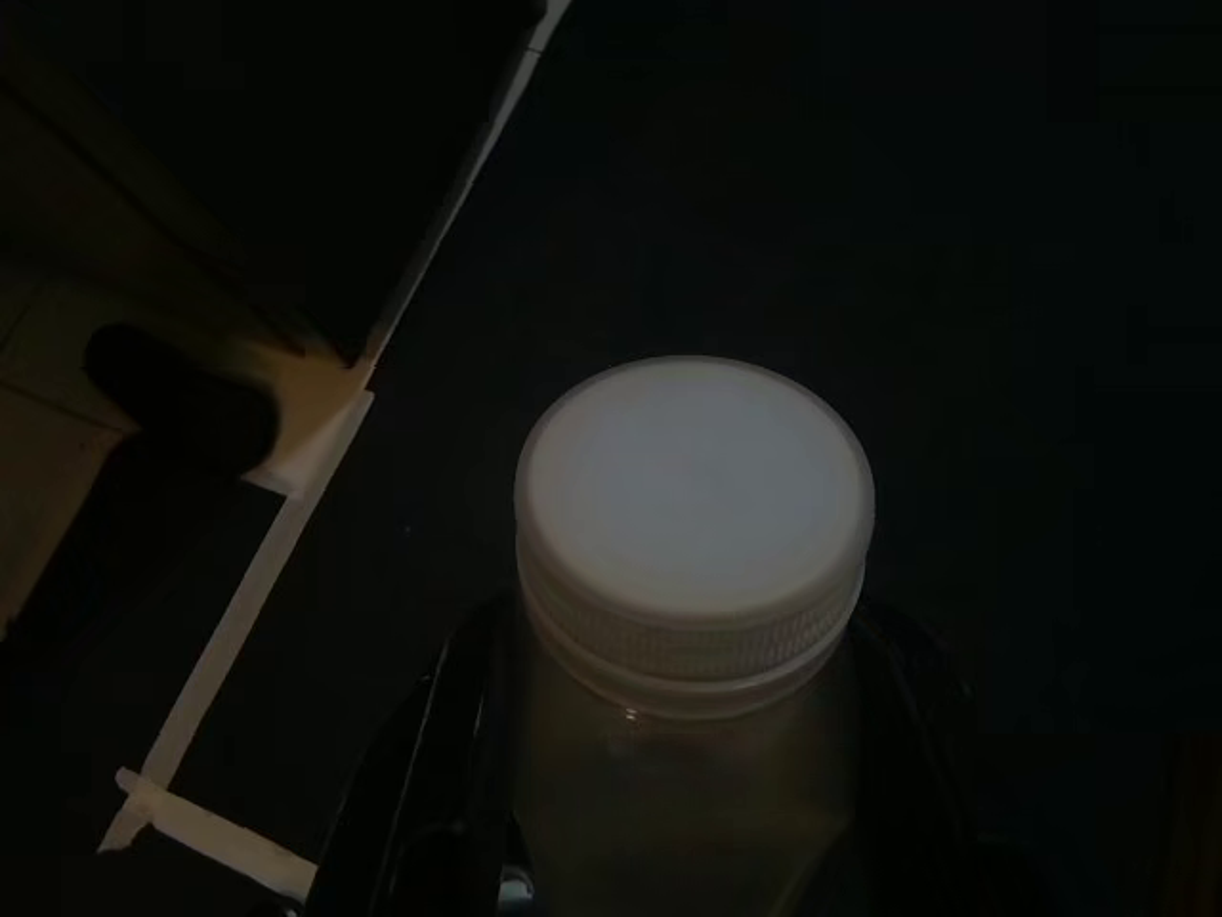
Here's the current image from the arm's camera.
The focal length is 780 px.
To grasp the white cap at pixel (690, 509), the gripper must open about 3.3 centimetres.
